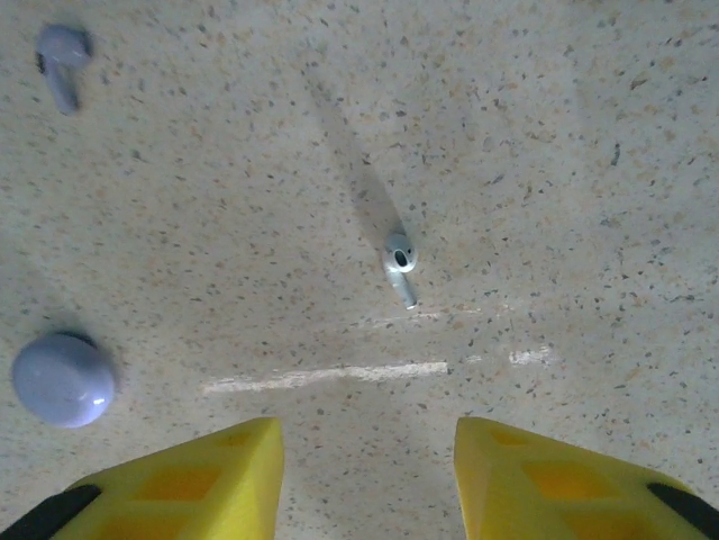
> From the camera's view, to which side is the lavender earbud at x=58, y=56 displaced from the gripper, right or left?
left
> An instruction says 'move ___ from the loose white earbud at x=398, y=264 to reach the lavender earbud at x=58, y=56' in the camera's view. Which word would make it wrong, right or left?
right
